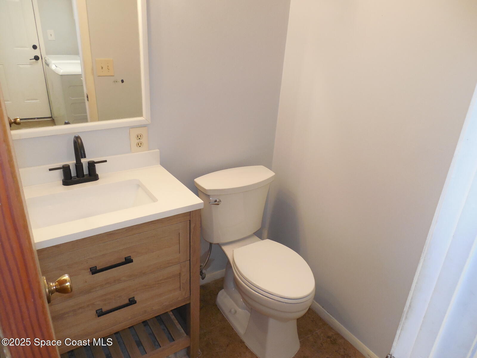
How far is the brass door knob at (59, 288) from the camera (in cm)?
80.9
